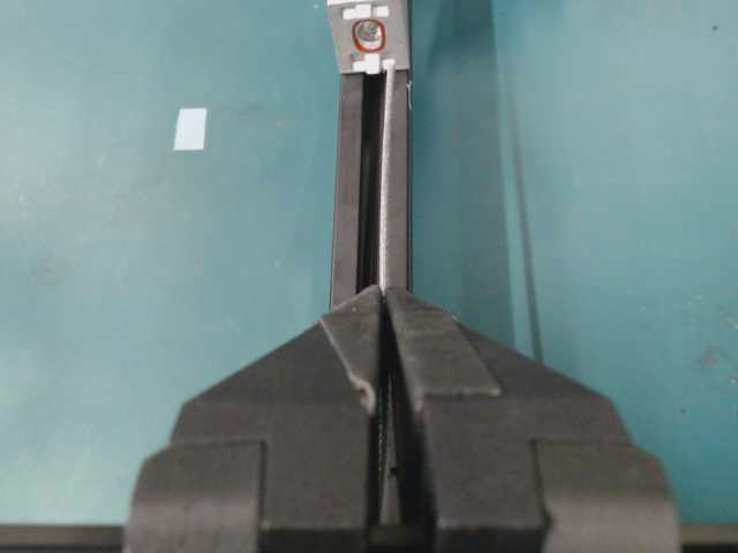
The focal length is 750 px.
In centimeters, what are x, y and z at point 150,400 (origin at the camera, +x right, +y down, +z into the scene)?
(-6.3, 3.3, 22.2)

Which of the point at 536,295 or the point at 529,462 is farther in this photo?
the point at 536,295

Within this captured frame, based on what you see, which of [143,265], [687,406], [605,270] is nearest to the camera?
[687,406]

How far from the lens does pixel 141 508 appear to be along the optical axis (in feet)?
0.26

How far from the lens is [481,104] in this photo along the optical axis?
0.832 feet

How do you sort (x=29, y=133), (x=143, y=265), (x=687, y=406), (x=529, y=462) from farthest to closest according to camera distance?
1. (x=29, y=133)
2. (x=143, y=265)
3. (x=687, y=406)
4. (x=529, y=462)

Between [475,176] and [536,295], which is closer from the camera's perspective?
[536,295]

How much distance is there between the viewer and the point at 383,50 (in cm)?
20.7

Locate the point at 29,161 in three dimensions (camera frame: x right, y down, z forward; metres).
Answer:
(-0.120, -0.045, 0.267)

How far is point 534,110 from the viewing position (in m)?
0.25

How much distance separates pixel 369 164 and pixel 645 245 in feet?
0.28

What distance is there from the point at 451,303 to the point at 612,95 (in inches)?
3.65

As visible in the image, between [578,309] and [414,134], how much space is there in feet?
0.27

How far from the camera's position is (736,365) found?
20.4cm

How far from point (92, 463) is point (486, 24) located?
197 millimetres

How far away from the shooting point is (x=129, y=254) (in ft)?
0.81

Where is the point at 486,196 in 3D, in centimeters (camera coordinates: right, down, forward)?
(3.8, -2.9, 23.8)

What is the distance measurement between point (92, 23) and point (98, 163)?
6.9 centimetres

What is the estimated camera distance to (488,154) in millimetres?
245

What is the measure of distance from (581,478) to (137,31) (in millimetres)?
266

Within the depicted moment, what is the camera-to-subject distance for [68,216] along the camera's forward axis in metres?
0.26

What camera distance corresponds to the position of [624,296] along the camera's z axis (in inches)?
8.56

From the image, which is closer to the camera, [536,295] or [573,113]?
[536,295]
